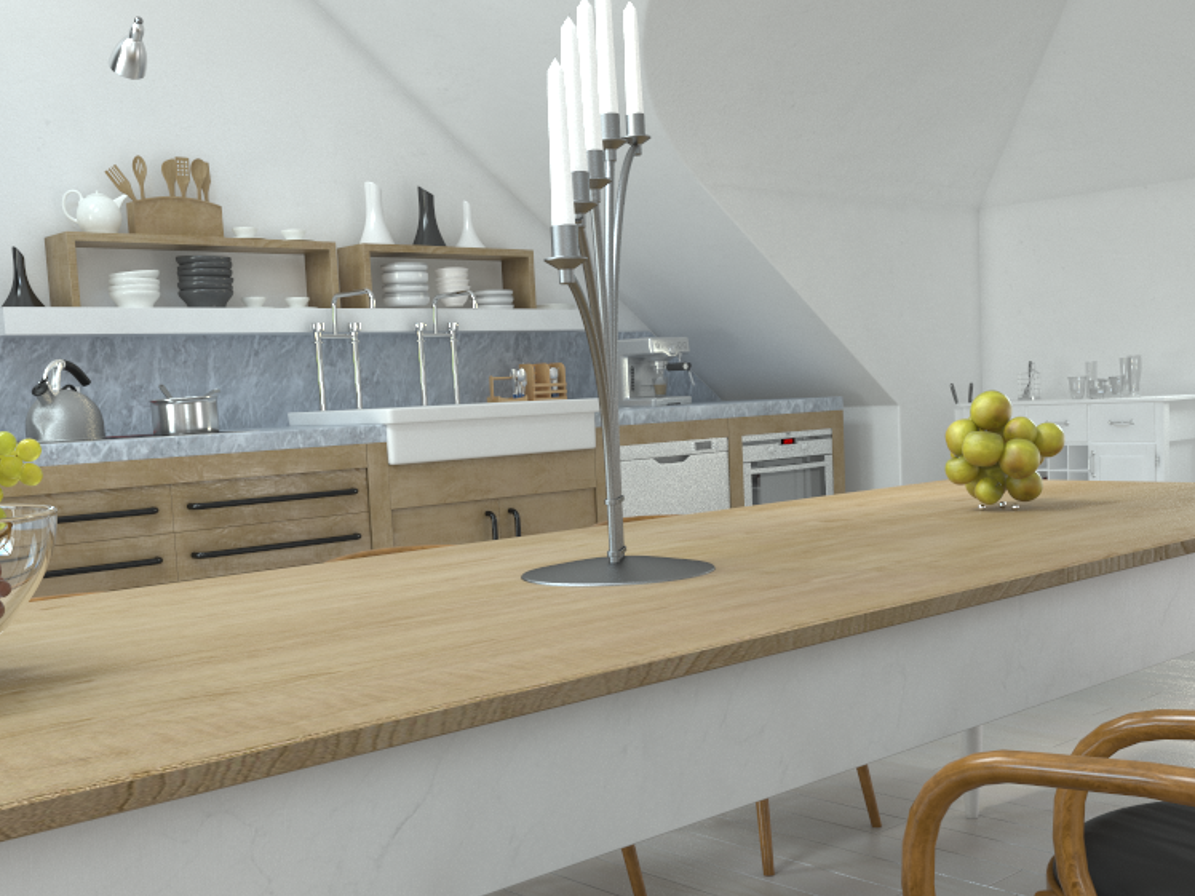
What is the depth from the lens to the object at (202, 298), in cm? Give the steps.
Edge pixels: (178, 293), (233, 293)
True size parallel to the image plane ≈ 21.1 cm
Size in pixels = 233 − 178 = 55 px
Focal length ≈ 1420 px
Distance = focal length × true size / size in pixels = 1420 × 21.1 / 55 = 544.8 cm
